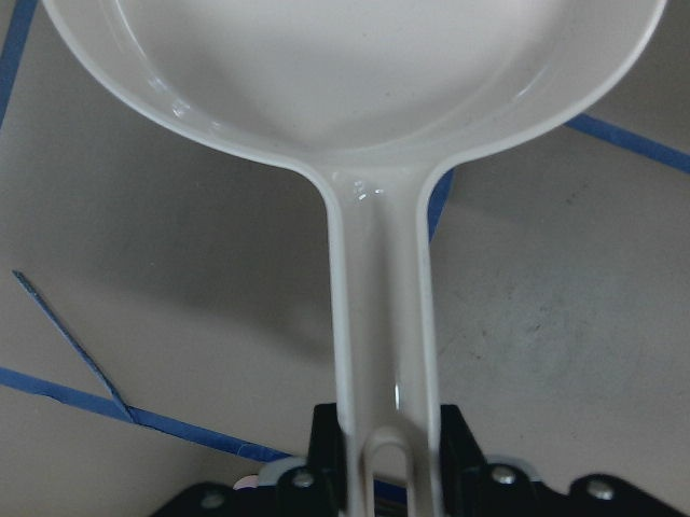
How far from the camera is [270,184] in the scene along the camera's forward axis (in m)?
0.276

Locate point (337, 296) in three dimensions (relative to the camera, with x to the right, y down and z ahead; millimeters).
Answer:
(-3, 11, 149)

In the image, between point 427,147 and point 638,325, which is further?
point 638,325

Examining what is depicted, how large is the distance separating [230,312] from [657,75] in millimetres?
277

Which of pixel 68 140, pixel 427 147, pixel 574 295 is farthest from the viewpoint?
pixel 574 295

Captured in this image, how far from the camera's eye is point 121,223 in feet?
0.896

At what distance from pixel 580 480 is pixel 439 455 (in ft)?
0.129

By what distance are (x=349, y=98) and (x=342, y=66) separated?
0.013 metres

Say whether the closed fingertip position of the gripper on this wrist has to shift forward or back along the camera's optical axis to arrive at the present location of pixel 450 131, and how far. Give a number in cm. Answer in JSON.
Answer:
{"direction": "forward", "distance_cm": 4.3}

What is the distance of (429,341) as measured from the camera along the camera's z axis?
0.144m

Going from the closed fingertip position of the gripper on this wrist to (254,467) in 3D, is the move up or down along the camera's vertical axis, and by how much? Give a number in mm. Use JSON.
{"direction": "down", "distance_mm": 64}

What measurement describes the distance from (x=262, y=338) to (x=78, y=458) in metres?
0.125

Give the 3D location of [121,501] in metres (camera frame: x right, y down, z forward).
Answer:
(-0.131, 0.139, 0.288)

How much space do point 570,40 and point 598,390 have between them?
0.206 m

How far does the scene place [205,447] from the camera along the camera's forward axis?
0.946 feet

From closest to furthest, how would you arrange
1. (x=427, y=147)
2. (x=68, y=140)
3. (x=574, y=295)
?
1. (x=427, y=147)
2. (x=68, y=140)
3. (x=574, y=295)

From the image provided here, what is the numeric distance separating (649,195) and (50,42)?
0.341 meters

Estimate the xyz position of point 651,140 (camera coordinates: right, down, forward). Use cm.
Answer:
(17.4, -6.9, 28.6)

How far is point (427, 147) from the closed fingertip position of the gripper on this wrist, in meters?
0.109

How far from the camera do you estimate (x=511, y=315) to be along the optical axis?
0.958 feet

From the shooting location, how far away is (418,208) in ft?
0.491

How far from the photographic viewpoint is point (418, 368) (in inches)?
5.61

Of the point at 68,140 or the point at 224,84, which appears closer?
the point at 224,84

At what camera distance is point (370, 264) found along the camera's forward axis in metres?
0.152

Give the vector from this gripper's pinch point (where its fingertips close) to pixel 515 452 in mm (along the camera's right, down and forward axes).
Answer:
(89, 58, 140)

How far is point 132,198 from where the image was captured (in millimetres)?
272
